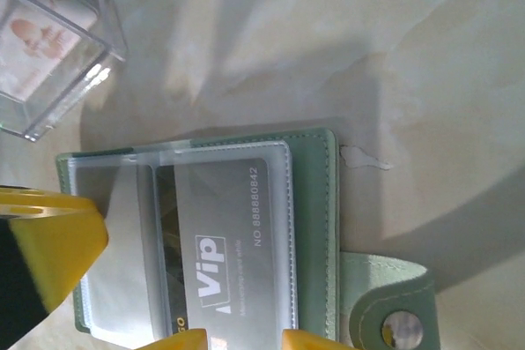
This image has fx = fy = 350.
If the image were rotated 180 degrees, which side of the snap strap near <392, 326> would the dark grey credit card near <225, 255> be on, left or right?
Right.

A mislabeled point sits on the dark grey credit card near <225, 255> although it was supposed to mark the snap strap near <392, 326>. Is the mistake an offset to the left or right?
Left.

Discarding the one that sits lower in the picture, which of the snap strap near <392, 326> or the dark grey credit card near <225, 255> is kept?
The dark grey credit card.

